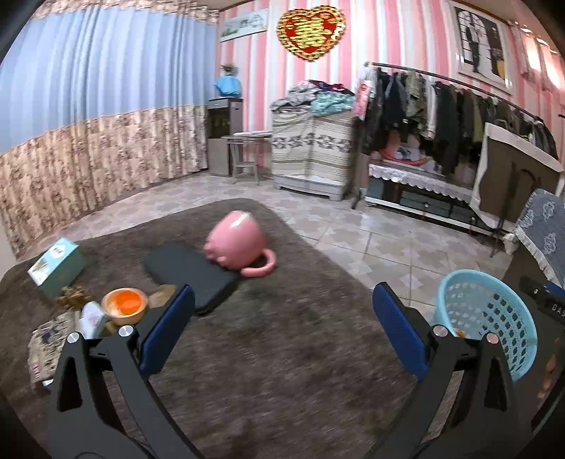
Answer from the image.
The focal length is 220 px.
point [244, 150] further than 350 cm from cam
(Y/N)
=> N
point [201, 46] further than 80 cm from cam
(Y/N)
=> Y
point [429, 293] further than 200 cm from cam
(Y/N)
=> N
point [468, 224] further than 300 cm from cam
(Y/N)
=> N
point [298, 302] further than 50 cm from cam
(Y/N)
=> N
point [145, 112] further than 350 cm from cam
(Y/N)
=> N
